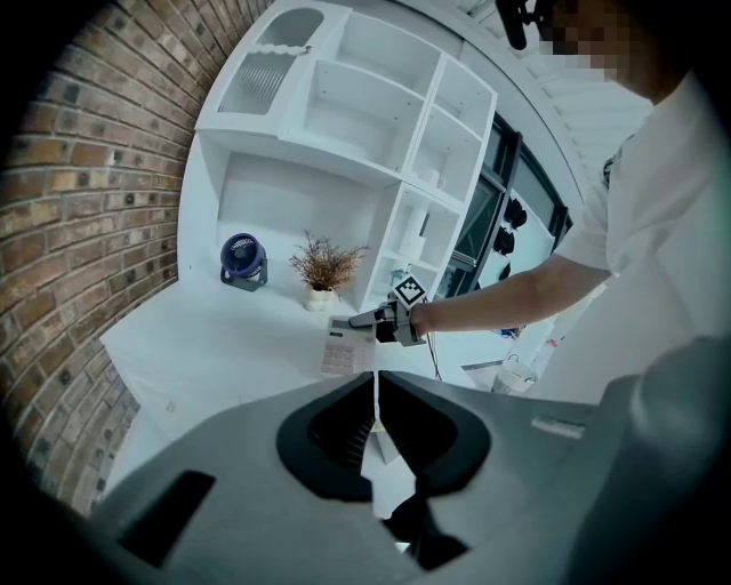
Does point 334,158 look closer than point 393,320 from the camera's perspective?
No

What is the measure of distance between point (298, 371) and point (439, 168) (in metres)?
1.021

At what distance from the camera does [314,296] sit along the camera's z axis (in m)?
0.551

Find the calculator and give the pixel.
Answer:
(345,346)

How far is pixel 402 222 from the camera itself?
0.878 meters

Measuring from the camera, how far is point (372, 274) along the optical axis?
61.3 centimetres

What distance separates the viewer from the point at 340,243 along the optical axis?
2.618ft

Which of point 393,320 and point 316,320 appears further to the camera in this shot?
point 316,320

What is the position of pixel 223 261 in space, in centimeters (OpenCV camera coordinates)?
(-50.2, -10.4, 48.6)

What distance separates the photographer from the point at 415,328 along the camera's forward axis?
0.389m

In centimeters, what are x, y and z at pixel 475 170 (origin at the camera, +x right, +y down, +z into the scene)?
(42.3, -47.9, 53.7)

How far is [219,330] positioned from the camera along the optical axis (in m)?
0.346

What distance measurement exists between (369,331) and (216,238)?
81.7 centimetres

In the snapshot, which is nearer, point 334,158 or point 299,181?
point 334,158

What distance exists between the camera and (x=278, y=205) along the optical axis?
0.662 m

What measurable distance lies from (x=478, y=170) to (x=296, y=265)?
0.780m

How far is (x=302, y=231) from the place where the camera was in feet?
2.407

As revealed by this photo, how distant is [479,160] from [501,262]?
1586 mm
